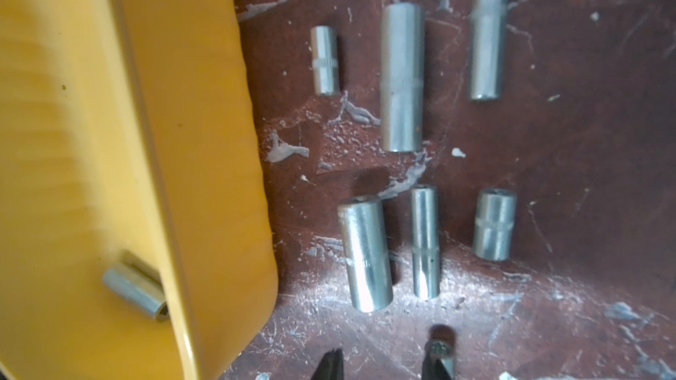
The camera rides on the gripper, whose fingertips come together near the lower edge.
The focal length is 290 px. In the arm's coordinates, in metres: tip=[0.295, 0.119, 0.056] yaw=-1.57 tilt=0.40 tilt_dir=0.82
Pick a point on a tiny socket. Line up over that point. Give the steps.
Tiny socket: pixel (438, 348)
Spot straight below the gripper: (410, 295)
Gap right in the picture: about 0.015 m
Gap up in the picture: about -0.022 m
Picture right, in the arm's axes = (cos(yaw), sin(yaw)) = (cos(-1.57), sin(-1.57)) = (0.001, -1.000)
Picture up, in the arm's axes = (-sin(yaw), cos(yaw)) = (1.000, 0.001)
Move = gap right * picture right + gap up * picture up = 0.015 * (0.001, -1.000) + (-0.022) * (1.000, 0.001) = (-0.022, -0.015) m
Target = tip + move = (0.295, 0.119) + (-0.022, -0.015) = (0.273, 0.104) m
Distance to move = sqrt((-0.022)^2 + (-0.015)^2) = 0.027 m
Lined up before moving (within 0.02 m)? 0.027 >= 0.02, so no
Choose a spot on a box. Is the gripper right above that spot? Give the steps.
Box: pixel (190, 130)
Spot straight below the gripper: (410, 295)
Gap right in the picture: about -0.069 m
Gap up in the picture: about 0.072 m
Picture right, in the arm's axes = (cos(yaw), sin(yaw)) = (cos(-1.57), sin(-1.57)) = (0.001, -1.000)
Picture up, in the arm's axes = (-sin(yaw), cos(yaw)) = (1.000, 0.001)
Move = gap right * picture right + gap up * picture up = -0.069 * (0.001, -1.000) + 0.072 * (1.000, 0.001) = (0.072, 0.069) m
Target = tip + move = (0.295, 0.119) + (0.072, 0.069) = (0.367, 0.188) m
Distance to move = sqrt(0.072^2 + 0.069^2) = 0.100 m
Lined up (within 0.02 m)? 0.100 >= 0.02, so no
